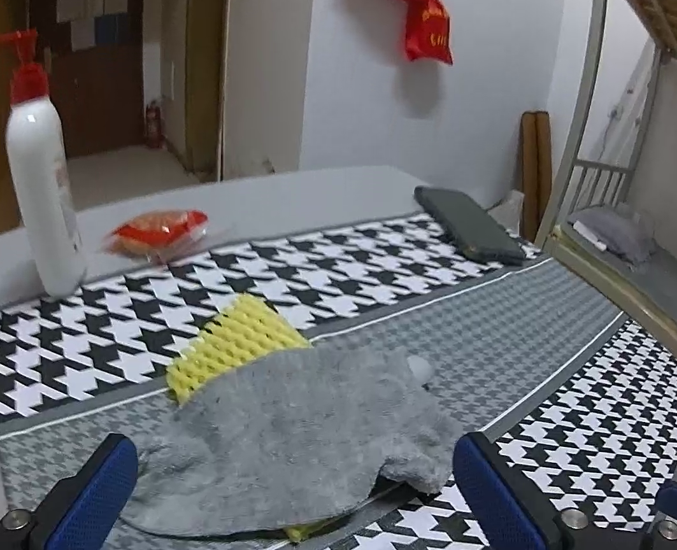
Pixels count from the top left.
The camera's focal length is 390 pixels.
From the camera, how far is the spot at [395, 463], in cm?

Approximately 14.6 cm.

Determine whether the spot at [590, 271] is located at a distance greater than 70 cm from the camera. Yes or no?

Yes.

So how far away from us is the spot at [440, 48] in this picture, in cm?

Approximately 126.4 cm.

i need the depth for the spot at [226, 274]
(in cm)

Approximately 28.8 cm.

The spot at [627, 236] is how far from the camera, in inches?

Approximately 48.0 in.

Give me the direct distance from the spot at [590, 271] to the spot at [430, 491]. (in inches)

Approximately 50.7 in.

